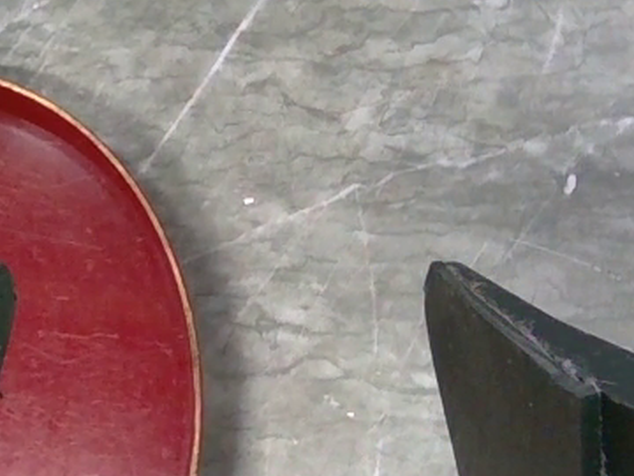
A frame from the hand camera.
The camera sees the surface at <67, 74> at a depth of 34.8 cm.
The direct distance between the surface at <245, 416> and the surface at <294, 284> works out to 5.6 cm.
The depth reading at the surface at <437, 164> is 31.7 cm.
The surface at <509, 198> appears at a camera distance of 31.1 cm.
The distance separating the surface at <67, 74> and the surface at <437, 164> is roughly 17.5 cm.
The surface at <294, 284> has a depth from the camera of 31.7 cm.
